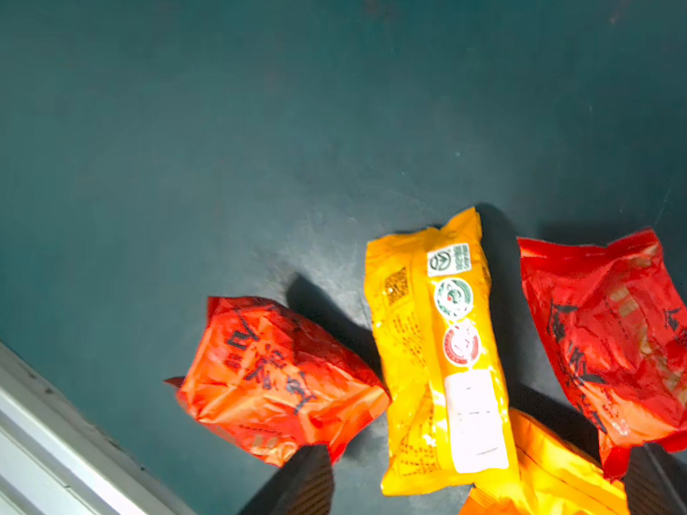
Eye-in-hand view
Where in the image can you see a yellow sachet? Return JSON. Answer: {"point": [438, 351]}
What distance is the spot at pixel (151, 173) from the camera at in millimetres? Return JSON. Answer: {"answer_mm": 272}
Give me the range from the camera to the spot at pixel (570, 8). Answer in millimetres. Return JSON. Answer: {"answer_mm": 176}
